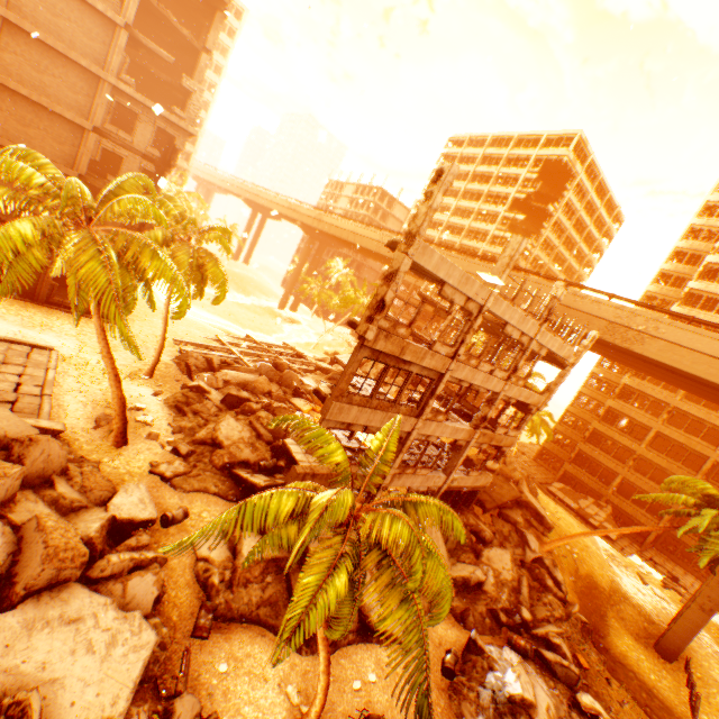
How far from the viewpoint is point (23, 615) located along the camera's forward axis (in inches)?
326

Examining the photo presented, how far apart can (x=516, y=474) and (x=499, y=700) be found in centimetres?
2197

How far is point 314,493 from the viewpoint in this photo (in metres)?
8.05

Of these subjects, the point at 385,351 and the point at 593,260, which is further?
the point at 593,260

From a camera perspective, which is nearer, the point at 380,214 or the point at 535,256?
the point at 535,256

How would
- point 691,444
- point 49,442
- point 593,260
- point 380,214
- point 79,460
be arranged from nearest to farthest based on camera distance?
point 49,442
point 79,460
point 691,444
point 593,260
point 380,214

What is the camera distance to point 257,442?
19.2 meters

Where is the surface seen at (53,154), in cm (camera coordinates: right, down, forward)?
(-1915, -1282, 2248)

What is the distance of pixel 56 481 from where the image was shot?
11.8 m

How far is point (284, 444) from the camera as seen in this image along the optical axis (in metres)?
14.9

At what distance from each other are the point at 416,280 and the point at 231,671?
199 feet

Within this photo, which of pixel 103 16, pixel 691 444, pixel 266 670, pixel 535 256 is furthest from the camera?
pixel 535 256

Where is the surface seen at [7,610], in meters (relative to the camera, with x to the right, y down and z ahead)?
(-8.13, 5.79, 8.30)

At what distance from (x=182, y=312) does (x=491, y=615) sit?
63.3 ft

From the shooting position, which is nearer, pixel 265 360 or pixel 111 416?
pixel 111 416

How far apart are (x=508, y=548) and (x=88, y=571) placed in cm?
2080

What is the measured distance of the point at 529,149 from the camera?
177 ft

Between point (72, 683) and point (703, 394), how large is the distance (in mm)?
42289

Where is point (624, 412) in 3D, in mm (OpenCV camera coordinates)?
(29621, 5975, 40250)

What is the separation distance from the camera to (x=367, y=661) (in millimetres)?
12266

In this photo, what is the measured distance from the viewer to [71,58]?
68.6ft

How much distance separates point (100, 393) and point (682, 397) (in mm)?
50449

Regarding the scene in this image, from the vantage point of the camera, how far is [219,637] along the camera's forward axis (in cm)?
1134
